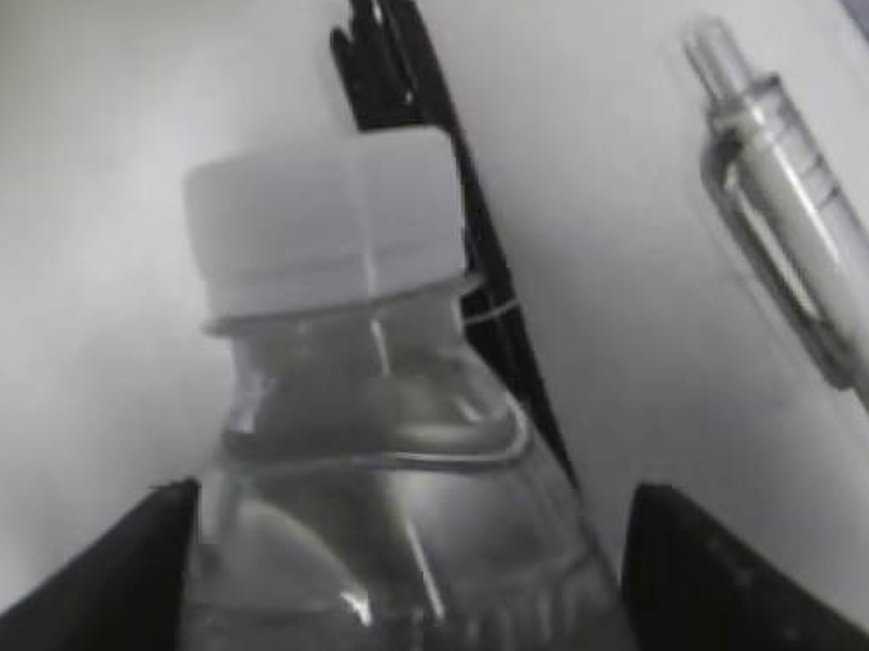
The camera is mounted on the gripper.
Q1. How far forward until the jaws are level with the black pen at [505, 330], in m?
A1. roughly 0.021 m

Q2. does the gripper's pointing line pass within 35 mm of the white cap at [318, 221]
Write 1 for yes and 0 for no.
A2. 0

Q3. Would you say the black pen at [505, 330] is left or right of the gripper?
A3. right

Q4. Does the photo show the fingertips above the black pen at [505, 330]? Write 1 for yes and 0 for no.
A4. 0

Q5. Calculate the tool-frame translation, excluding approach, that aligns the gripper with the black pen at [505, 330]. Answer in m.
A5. right by 0.014 m, up by 0.028 m

